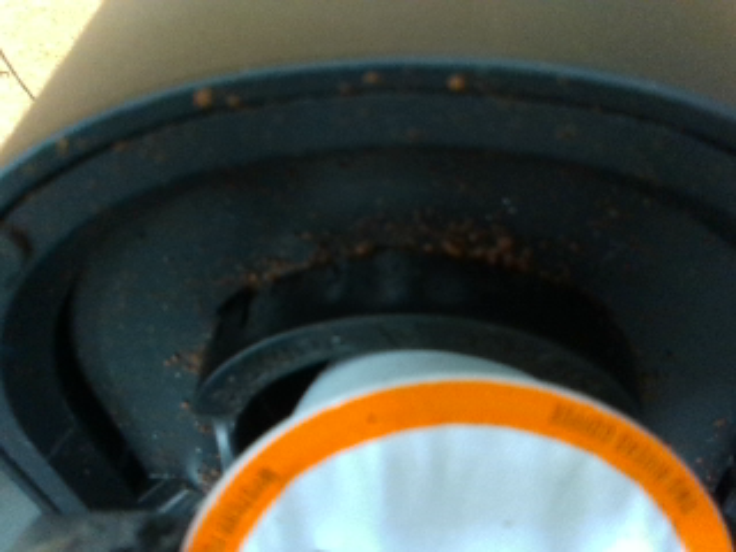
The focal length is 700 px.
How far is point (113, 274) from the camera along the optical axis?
8.1cm

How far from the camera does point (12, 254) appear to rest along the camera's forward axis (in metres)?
0.067

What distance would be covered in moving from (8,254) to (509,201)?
49 millimetres

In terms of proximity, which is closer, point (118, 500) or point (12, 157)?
point (12, 157)

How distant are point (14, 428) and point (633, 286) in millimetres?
80

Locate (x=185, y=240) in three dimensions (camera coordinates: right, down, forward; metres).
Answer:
(-0.021, -0.004, 0.077)

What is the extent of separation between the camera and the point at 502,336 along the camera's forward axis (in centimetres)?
7.4

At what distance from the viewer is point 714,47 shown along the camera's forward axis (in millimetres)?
60

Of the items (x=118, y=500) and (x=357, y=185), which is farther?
(x=118, y=500)

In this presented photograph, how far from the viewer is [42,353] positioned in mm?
87

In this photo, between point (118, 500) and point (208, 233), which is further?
point (118, 500)

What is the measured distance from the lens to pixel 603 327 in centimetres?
8.1

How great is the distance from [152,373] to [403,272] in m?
0.043

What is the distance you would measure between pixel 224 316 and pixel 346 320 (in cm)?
2.0

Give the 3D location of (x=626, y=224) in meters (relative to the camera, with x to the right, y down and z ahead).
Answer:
(0.025, -0.005, 0.072)

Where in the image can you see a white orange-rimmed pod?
[449,484]

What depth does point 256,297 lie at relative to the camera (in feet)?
0.271

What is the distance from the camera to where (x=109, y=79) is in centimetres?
6.1
